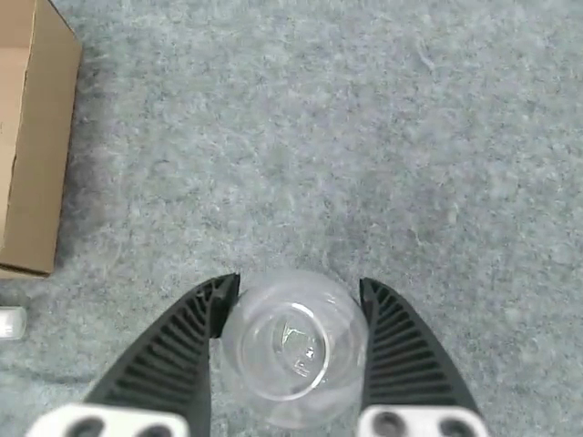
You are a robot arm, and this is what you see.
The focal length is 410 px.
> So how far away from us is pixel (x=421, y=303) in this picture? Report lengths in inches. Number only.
9.7
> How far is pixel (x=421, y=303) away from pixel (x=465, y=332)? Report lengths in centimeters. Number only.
3.1
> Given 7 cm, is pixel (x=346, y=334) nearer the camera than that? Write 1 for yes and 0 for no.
0
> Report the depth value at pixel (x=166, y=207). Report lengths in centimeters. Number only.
25.2
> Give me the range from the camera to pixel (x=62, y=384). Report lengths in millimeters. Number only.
222
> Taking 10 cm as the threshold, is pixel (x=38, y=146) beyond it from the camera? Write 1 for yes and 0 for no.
1
